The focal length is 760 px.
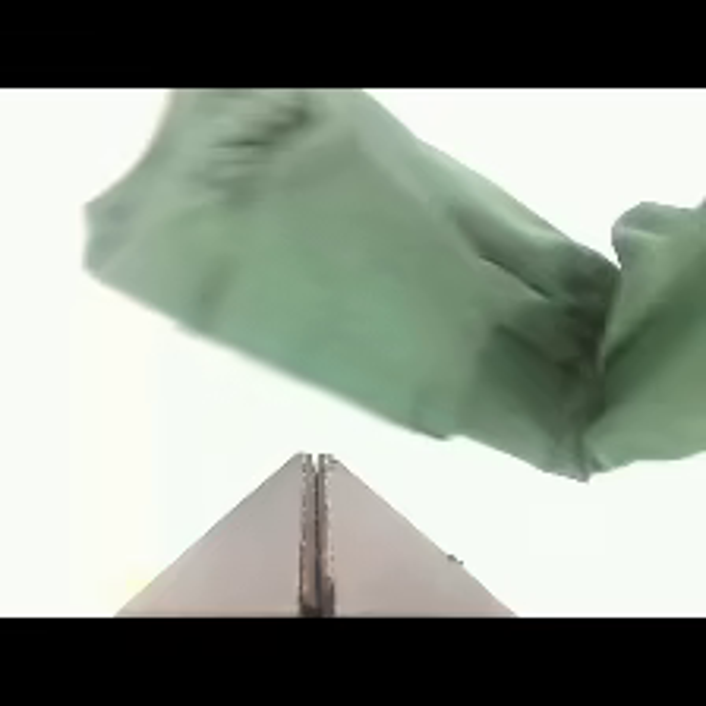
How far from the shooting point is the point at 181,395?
0.403 m

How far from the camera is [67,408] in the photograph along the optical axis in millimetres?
375

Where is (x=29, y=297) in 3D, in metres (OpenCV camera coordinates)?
(-0.144, -0.033, 0.365)

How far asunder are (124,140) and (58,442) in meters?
0.156

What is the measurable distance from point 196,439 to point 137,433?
3.3 cm

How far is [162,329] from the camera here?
0.398m

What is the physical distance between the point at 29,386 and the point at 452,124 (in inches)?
12.05

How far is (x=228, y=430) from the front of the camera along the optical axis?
1.369ft

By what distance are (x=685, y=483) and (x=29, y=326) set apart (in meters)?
0.511

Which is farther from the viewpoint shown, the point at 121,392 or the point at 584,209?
the point at 584,209

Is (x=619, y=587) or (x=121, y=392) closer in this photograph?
(x=121, y=392)

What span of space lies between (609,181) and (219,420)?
1.164ft

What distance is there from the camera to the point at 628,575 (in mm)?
580

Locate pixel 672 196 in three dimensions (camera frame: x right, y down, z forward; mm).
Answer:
(275, -135, 605)

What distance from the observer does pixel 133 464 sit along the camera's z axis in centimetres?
39.2

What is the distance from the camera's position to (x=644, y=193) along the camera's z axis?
1.931 ft

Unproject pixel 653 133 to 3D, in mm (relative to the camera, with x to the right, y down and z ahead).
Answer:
(254, -181, 591)

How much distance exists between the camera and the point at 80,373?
377 mm

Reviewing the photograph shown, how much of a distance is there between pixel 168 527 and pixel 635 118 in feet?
1.503

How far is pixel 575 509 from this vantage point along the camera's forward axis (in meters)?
0.550

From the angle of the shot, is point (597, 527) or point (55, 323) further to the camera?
point (597, 527)
